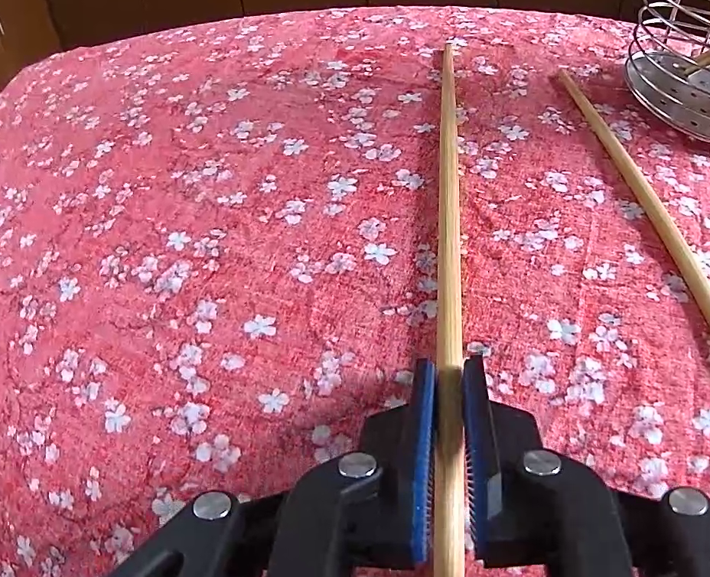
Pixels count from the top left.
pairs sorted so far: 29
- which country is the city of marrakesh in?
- morocco
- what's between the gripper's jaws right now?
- a wooden chopstick
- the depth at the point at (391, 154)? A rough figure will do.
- 7 in
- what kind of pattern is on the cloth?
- small white and pink flowers
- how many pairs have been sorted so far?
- 29 pairs have been sorted so far.
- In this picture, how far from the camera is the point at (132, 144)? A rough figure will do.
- 9 in
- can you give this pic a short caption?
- picking up chopsticks at the table
